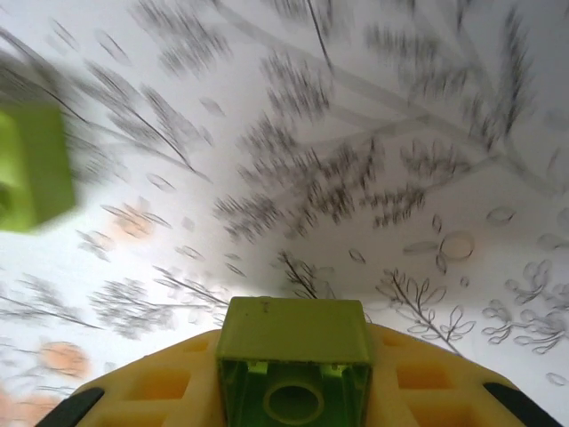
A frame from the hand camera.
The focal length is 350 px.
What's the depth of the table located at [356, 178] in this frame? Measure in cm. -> The photo places the table located at [356, 178] at a depth of 9.4 cm.
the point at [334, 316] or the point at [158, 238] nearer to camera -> Between the point at [334, 316] and the point at [158, 238], the one closer to the camera is the point at [334, 316].
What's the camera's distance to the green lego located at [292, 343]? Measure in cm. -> The camera is separated from the green lego located at [292, 343] by 7.3 cm.
